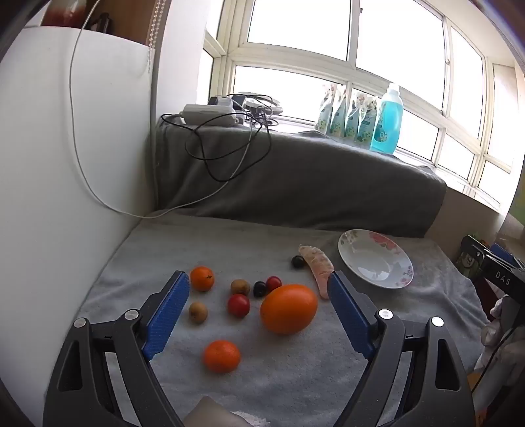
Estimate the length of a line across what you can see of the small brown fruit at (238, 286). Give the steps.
Real size ~ 2.9 cm
Edges: (230, 285), (250, 288)
Size in the image = sqrt((250 - 230)**2 + (288 - 285)**2) = 20 px
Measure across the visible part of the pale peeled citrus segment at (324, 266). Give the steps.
Real size ~ 3.8 cm
Edges: (312, 273), (332, 263)
Size in the image = sqrt((332 - 312)**2 + (273 - 263)**2) = 22 px
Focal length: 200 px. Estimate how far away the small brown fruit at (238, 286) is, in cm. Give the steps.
Depth = focal length * real size / size in the image = 200 * 2.9 / 20 = 29.0 cm
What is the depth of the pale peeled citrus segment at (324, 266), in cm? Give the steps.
Depth = focal length * real size / size in the image = 200 * 3.8 / 22 = 34.5 cm
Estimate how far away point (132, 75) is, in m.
0.248
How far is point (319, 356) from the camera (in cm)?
20.2
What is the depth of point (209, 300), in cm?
26.9
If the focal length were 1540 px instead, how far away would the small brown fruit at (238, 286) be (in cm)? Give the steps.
Depth = focal length * real size / size in the image = 1540 * 2.9 / 20 = 223.3 cm
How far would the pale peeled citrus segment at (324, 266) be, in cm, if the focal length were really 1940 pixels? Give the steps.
Depth = focal length * real size / size in the image = 1940 * 3.8 / 22 = 335.1 cm
